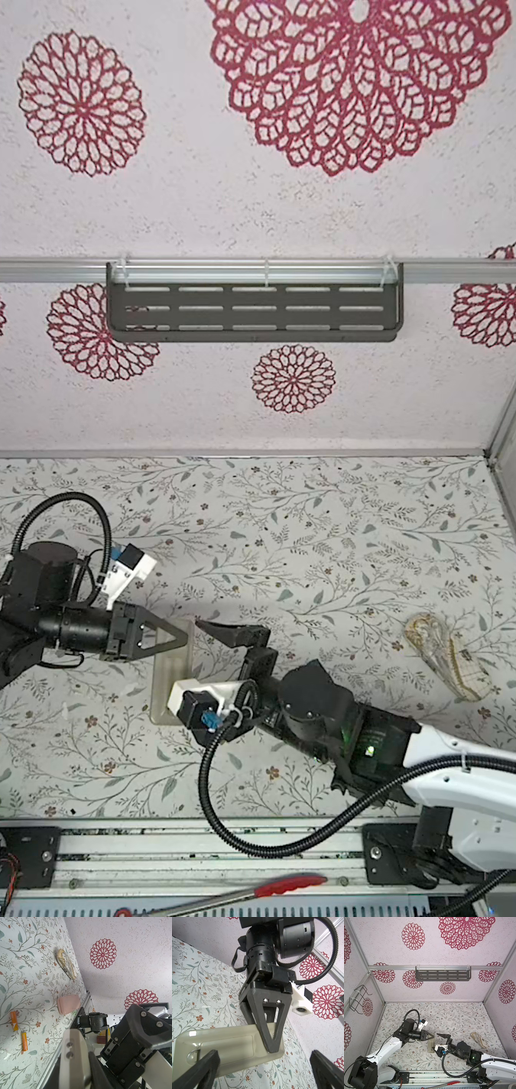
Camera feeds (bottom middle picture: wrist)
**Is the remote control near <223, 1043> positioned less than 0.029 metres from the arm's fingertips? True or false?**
False

